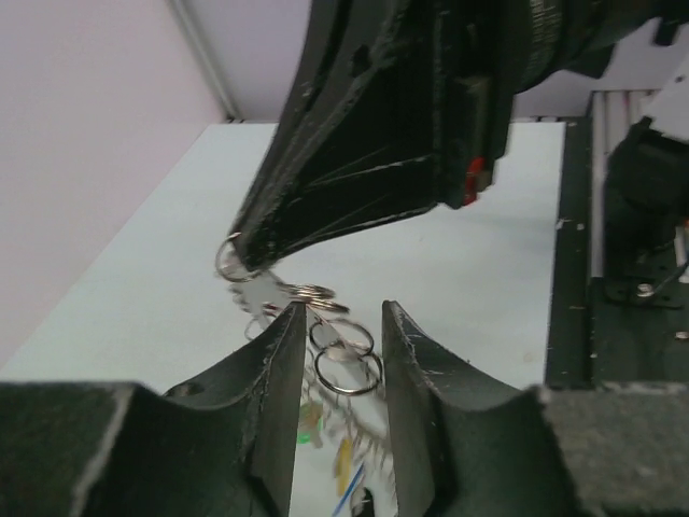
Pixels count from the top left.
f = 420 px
please estimate depth for point (x=73, y=136)
(Unit: centimetres)
65.9cm
please estimate depth for point (x=457, y=305)
(Unit: centimetres)
49.6cm
please estimate depth for point (x=552, y=227)
(Unit: centimetres)
53.7cm
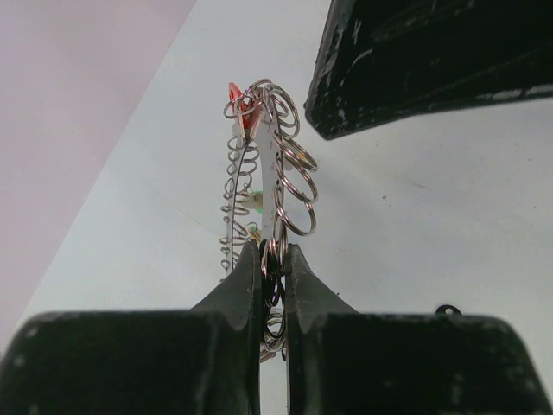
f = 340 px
please estimate depth for point (x=534, y=221)
(Unit: centimetres)
27.6cm
please estimate depth for point (x=420, y=24)
(Unit: centimetres)
7.9cm
please estimate depth for point (x=206, y=69)
(Unit: centimetres)
51.0cm
